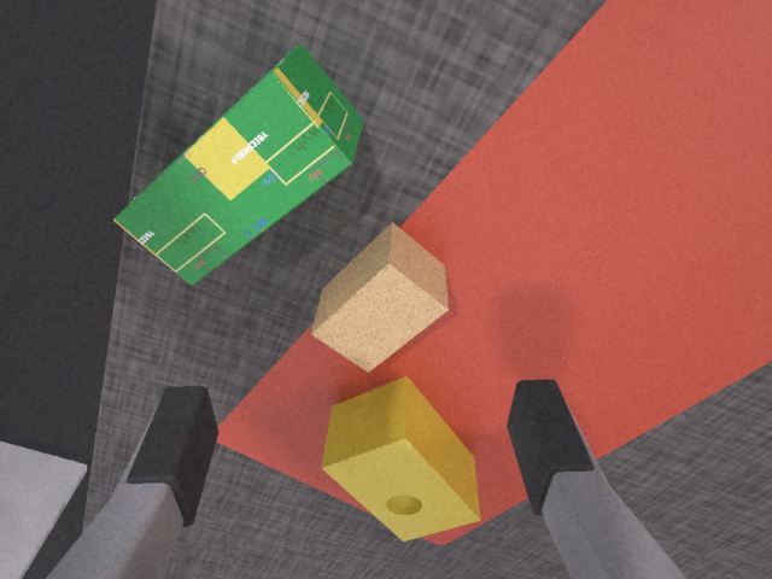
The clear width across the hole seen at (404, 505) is 2.6 centimetres.
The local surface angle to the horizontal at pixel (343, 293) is 90°.
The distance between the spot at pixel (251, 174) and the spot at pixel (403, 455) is 20.7 centimetres.
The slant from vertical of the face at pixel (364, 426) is 0°.
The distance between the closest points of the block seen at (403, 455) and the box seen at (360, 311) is 5.3 centimetres.
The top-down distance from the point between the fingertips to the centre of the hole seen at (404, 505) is 23.6 centimetres.
